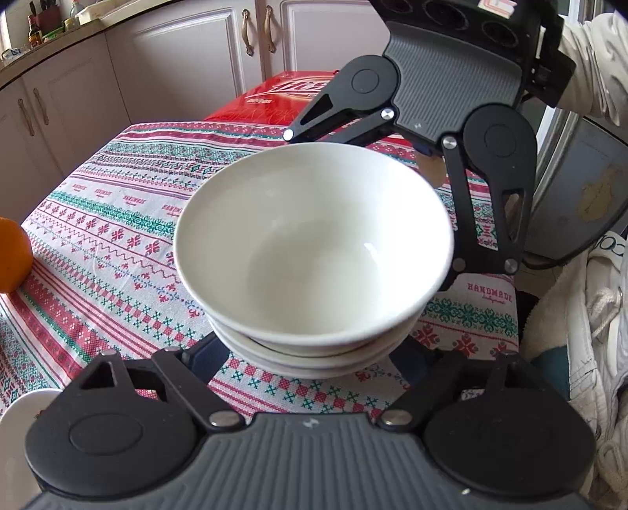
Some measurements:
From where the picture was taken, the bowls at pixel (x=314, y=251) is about 15.6cm away.
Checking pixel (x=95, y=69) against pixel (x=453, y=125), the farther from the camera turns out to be pixel (x=95, y=69).
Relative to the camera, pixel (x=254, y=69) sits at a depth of 68.3cm.
